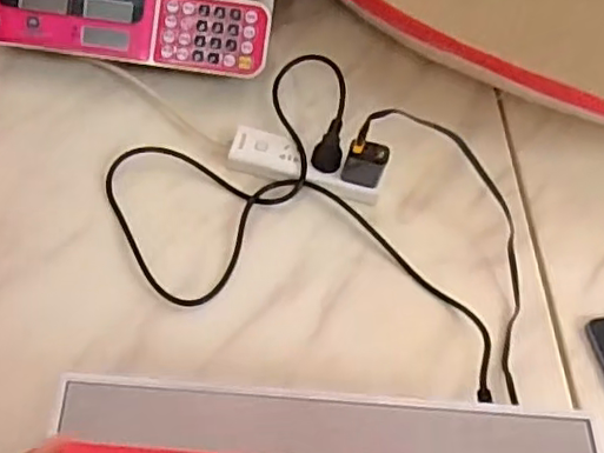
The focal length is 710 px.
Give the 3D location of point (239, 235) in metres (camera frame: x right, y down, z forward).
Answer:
(-0.069, 0.010, 0.771)

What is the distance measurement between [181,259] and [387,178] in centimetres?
25.9

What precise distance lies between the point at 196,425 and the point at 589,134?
0.667m

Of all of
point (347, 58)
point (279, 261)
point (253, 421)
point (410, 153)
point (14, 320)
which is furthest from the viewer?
point (347, 58)

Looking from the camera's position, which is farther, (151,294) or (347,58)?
(347,58)

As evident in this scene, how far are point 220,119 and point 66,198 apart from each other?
0.206m

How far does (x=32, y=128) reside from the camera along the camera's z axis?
832 millimetres

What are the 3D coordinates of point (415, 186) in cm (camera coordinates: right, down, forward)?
(12.9, -4.6, 85.1)

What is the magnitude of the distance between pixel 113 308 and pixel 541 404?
0.431 m

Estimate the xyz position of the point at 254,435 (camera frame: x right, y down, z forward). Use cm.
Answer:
(-3.3, 14.5, 48.9)

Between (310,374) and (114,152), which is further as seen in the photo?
(114,152)

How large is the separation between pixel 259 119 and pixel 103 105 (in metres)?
0.191

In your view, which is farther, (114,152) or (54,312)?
(114,152)

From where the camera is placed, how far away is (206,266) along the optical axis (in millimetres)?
745

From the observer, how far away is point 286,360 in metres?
0.720

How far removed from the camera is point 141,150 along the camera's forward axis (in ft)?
2.690

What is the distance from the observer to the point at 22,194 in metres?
0.782

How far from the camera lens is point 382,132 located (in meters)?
0.837

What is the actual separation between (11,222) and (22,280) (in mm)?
78

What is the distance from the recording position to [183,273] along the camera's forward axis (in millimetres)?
736

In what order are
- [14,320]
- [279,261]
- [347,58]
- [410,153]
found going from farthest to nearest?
[347,58] → [410,153] → [279,261] → [14,320]

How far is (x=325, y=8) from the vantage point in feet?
3.320

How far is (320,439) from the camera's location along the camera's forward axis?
0.497 meters
